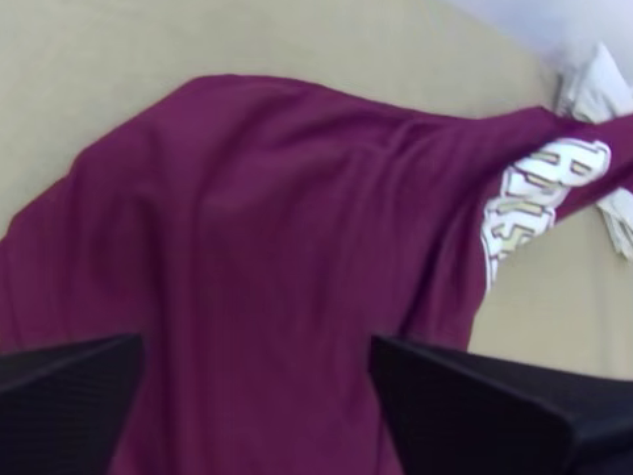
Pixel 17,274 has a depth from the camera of 180 millimetres.
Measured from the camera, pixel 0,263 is 176 millimetres away.
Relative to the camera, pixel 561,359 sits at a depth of 462 millimetres.
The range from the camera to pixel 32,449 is 56 millimetres.
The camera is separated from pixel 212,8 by 280 millimetres.
